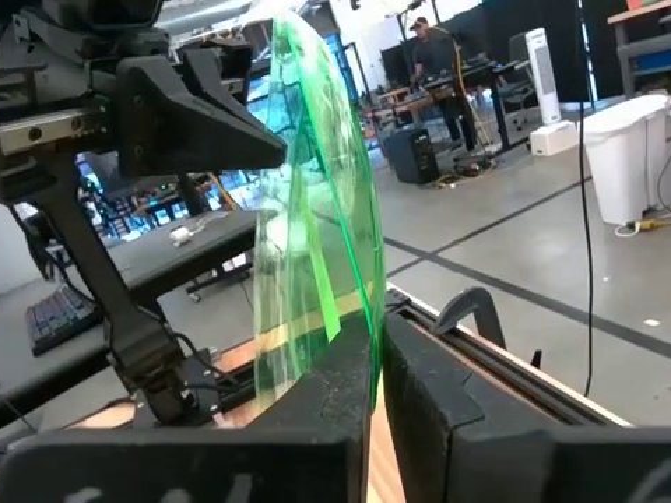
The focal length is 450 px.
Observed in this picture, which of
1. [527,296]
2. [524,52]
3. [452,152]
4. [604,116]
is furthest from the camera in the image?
[452,152]

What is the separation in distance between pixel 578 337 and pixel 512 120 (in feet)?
12.14

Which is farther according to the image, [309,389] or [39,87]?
[39,87]

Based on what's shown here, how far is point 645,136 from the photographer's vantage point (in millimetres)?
2438

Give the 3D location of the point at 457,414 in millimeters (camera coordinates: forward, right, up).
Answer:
(62, 17, -22)

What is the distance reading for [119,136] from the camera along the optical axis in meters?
0.22

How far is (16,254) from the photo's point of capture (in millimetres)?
5213

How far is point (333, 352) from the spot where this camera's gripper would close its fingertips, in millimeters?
28

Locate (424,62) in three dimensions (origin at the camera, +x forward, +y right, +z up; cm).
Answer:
(489.7, 95.9, 204.2)

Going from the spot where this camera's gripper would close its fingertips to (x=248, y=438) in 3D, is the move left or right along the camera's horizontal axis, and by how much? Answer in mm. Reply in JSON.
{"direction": "left", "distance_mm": 17}

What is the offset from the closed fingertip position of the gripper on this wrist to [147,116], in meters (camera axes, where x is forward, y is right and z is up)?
(0.108, -0.100, 0.084)

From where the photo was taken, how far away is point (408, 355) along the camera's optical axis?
0.270 ft

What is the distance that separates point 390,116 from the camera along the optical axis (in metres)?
5.48

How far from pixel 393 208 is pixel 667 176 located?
2.19 meters

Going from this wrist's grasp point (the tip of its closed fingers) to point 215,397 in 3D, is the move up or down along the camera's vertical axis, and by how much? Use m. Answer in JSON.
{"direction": "down", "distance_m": 0.186}

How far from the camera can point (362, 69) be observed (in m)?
5.54

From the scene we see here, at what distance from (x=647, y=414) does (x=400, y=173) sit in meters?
4.01

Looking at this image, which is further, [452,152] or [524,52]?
[452,152]

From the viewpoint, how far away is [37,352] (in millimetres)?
927

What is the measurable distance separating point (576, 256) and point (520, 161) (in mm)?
2248

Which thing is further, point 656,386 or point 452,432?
point 656,386

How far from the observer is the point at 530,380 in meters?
0.47

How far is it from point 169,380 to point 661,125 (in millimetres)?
2864

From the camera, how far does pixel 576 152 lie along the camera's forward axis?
407.7cm

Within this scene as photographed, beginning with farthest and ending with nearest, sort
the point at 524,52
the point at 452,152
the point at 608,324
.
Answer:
1. the point at 452,152
2. the point at 524,52
3. the point at 608,324

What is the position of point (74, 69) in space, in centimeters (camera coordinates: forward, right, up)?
(21.6, -12.4, 8.7)

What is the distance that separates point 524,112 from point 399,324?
5.43m
